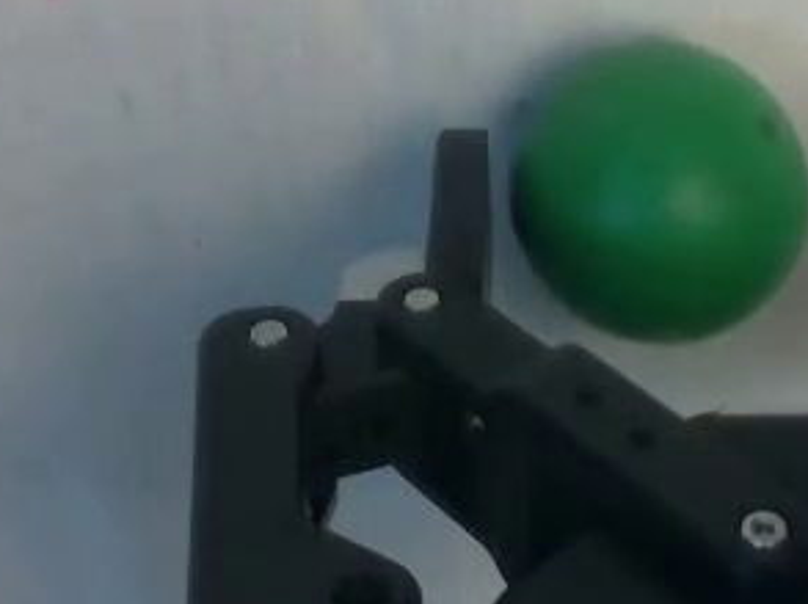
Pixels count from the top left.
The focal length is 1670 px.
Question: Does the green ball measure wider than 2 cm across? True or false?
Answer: true

